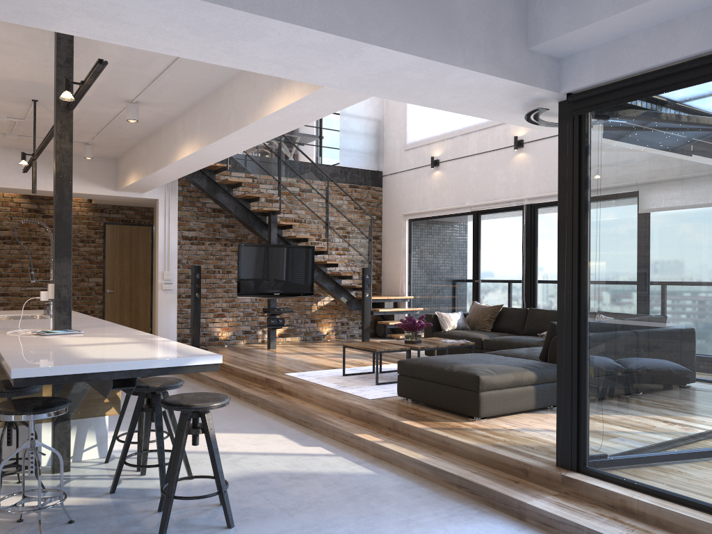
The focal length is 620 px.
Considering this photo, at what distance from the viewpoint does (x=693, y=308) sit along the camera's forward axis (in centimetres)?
287

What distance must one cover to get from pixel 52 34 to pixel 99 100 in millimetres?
1586

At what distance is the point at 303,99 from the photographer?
159 inches

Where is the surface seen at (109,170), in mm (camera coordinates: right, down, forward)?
(-3391, -1465, 8481)

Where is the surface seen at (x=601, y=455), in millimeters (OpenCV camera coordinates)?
(1304, 951, 3271)

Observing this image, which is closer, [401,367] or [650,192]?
[650,192]

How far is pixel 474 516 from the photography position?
3.24 m

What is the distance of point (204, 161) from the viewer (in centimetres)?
627

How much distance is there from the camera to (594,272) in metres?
3.31

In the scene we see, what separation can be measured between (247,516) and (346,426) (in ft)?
5.33

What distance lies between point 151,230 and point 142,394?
7.38 meters

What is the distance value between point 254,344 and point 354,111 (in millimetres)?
4319

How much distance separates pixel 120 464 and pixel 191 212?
5995 millimetres

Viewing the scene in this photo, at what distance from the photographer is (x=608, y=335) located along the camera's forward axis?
10.6 feet

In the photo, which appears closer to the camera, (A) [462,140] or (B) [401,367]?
(B) [401,367]

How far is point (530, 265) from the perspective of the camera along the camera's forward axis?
8.24 m

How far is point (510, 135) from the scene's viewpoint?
8504mm

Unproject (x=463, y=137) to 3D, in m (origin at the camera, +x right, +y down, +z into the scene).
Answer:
(1.62, -2.09, 9.28)

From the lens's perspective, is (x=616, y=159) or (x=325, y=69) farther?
(x=616, y=159)

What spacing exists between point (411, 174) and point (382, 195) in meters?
0.88

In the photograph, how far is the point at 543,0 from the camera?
308cm

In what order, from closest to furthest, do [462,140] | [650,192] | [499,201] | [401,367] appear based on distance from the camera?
[650,192] → [401,367] → [499,201] → [462,140]

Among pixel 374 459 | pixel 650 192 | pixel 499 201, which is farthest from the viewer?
pixel 499 201
